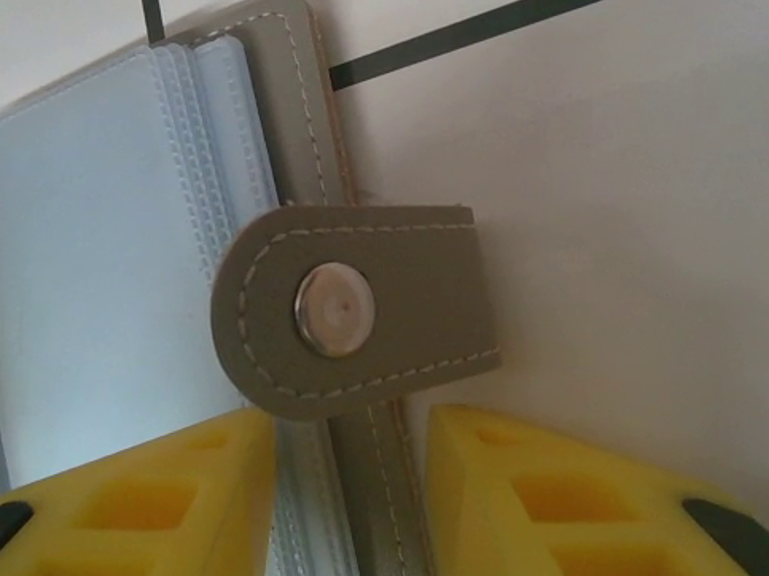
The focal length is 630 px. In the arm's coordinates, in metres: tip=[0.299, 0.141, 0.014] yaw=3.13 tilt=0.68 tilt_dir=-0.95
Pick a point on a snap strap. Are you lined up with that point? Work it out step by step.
Snap strap: pixel (355, 314)
Spot straight below the gripper: (352, 439)
Offset right in the picture ~ 0.014 m
Offset up in the picture ~ 0.021 m
Picture right, in the arm's axes = (cos(yaw), sin(yaw)) = (cos(3.13), sin(3.13)) = (-1.000, 0.012)
Picture up, in the arm's axes = (-sin(yaw), cos(yaw)) = (-0.012, -1.000)
Move = offset right * picture right + offset up * picture up = 0.014 * (-1.000, 0.012) + 0.021 * (-0.012, -1.000) = (-0.014, -0.021) m
New position = tip + move = (0.299, 0.141) + (-0.014, -0.021) = (0.285, 0.120) m
Length of the move = sqrt((-0.014)**2 + (-0.021)**2) = 0.025 m
Lined up (within 0.02 m)? 0.025 >= 0.02, so no
